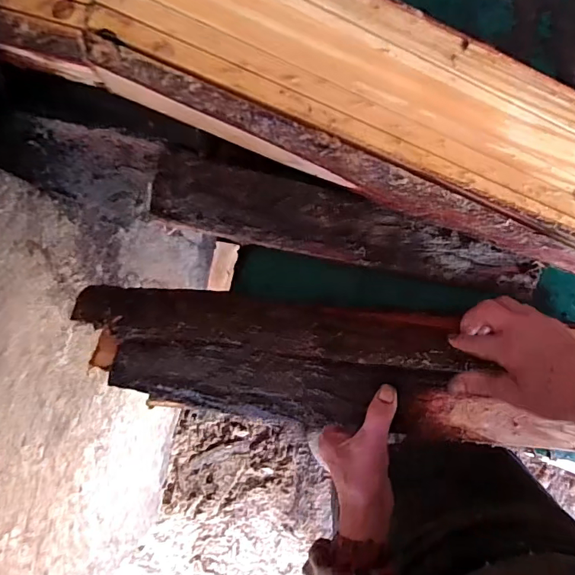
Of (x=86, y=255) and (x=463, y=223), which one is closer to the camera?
(x=463, y=223)

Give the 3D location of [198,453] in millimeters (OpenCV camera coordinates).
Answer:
(-226, 452, 1262)

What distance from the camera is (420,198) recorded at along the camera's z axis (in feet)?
1.434

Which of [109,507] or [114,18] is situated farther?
[109,507]

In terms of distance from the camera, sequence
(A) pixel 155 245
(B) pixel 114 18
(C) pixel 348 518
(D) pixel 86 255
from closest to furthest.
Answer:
(C) pixel 348 518, (B) pixel 114 18, (D) pixel 86 255, (A) pixel 155 245

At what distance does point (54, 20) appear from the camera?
17.70 inches

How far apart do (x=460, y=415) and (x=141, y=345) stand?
0.317 metres

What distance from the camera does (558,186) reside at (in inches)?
16.54

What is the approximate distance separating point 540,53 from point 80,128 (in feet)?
1.684

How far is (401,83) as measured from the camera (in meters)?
0.431

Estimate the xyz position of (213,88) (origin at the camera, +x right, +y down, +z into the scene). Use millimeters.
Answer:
(-60, -176, 437)

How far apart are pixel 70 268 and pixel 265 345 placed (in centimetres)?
31.0

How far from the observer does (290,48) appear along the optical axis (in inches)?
17.07

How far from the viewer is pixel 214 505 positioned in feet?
4.226

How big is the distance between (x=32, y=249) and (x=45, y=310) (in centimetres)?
8.4

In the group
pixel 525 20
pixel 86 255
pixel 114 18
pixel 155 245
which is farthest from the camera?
pixel 155 245

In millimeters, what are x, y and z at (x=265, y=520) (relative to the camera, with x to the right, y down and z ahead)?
(-52, 667, 1282)

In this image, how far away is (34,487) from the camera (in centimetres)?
64.7

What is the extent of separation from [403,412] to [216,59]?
366 mm

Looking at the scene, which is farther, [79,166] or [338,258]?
[79,166]

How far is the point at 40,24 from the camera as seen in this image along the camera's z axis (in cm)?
45.0

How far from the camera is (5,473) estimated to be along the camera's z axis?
582 millimetres

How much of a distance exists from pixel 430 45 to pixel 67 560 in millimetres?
891
